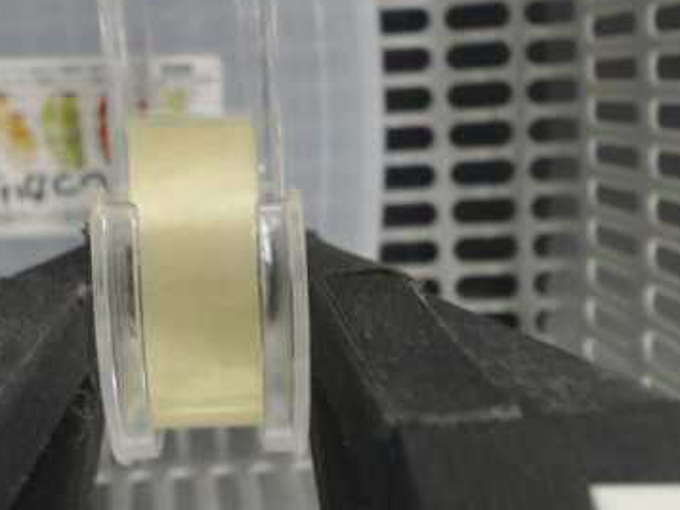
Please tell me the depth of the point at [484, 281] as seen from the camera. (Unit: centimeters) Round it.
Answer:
46 centimeters.
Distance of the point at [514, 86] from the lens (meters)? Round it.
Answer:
Estimated at 0.45 meters.
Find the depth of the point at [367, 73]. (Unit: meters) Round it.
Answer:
Looks like 0.36 meters.
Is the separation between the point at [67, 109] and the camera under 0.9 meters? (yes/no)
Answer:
yes
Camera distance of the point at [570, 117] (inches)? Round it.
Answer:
Around 18 inches.
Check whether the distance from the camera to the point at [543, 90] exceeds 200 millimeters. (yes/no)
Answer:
yes
